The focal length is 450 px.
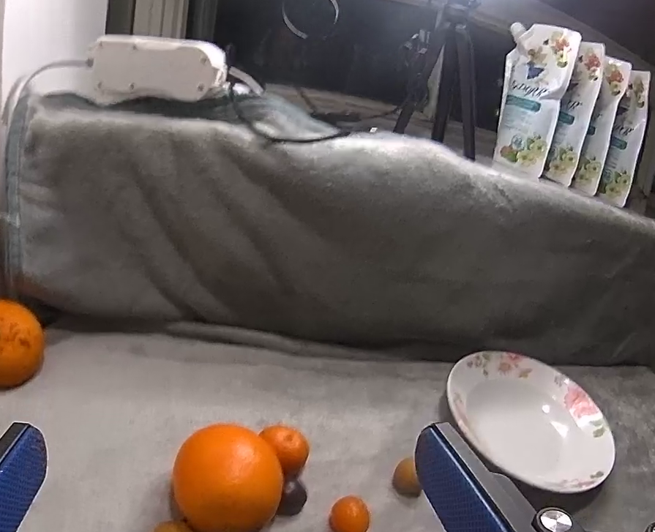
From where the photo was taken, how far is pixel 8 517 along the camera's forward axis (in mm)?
67

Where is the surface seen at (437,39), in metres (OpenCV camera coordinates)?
(0.135, -0.255, 0.456)

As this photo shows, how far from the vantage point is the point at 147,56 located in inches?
13.39

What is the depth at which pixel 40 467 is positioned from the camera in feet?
0.28

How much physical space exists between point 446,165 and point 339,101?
2.667ft

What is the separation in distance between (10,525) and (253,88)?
0.38m

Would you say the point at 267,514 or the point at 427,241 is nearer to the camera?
the point at 267,514

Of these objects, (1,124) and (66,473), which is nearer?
(66,473)

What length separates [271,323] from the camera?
0.41 m

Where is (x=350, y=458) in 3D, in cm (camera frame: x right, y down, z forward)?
(2.1, 14.0, 31.1)

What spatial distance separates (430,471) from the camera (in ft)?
0.33

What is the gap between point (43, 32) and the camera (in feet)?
1.16

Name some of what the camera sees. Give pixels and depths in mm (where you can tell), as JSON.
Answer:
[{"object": "plate", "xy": [467, 388], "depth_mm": 386}, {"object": "kumquat", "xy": [349, 516], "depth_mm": 246}, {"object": "white power adapter", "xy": [159, 66], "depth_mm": 344}, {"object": "big orange", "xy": [228, 480], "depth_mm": 213}, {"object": "tangerine", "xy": [285, 446]}]

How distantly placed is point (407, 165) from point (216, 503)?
297 millimetres

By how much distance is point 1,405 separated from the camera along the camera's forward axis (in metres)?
0.26

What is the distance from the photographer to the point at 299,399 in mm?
358

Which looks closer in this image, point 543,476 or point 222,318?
point 543,476

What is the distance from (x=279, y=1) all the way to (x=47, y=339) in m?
1.00
